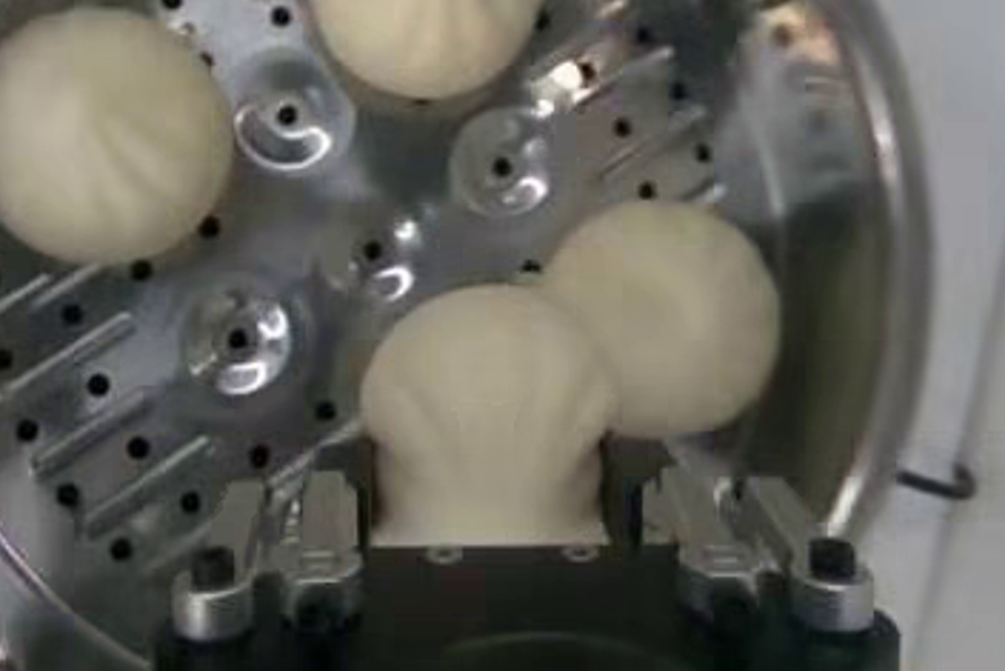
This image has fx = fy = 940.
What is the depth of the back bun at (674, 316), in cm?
27.5
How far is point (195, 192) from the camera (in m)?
0.274
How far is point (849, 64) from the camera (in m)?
0.262
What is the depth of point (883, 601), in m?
0.472
